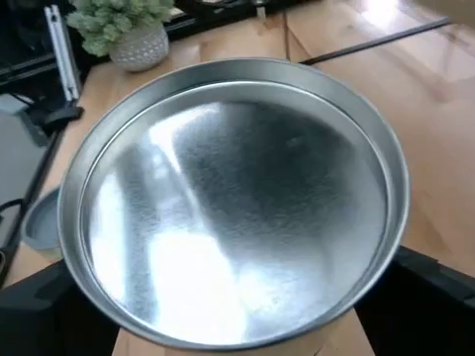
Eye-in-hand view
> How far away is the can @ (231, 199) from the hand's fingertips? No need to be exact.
2 cm
